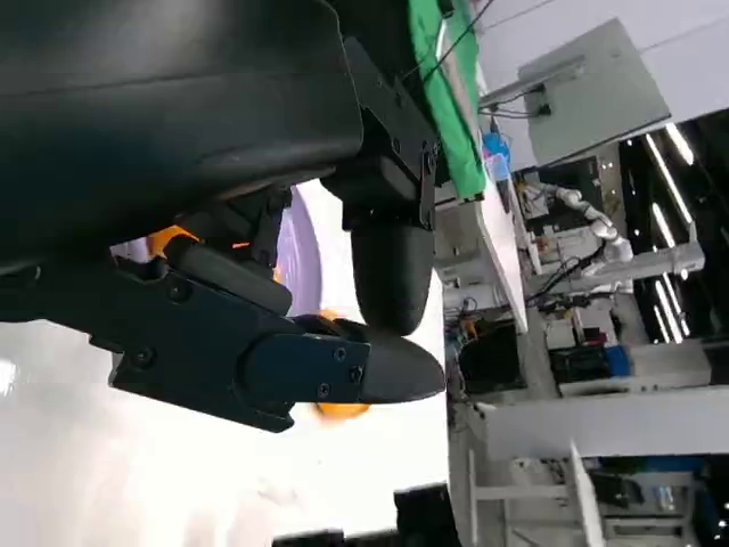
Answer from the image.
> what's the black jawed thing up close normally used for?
It's a gripper, used for grasping and holding objects.
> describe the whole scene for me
A black gripper fills the left side of the view, above a white tabletop with a purple item and some orange objects partly hidden behind it. The camera is turned sideways, so the room appears rotated. In the background there's a white robot arm, more tables, a green cloth or sheet and bright strip lights on a dark ceiling.
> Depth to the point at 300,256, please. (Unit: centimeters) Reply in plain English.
The z-distance from the camera to the point at 300,256 is 43.5 cm.
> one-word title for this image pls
Robotics
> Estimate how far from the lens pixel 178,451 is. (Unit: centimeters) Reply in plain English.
By my estimate, pixel 178,451 is 27.7 cm from the camera.
